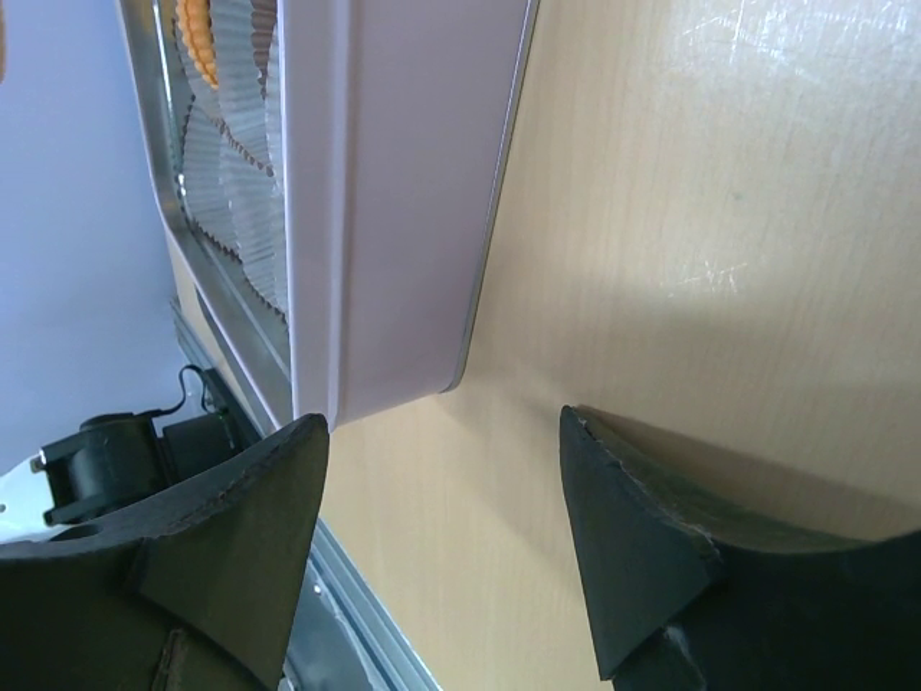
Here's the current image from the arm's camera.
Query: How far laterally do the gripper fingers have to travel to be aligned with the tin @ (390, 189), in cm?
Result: left by 1.2cm
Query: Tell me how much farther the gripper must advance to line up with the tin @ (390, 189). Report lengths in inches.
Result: about 1.3in
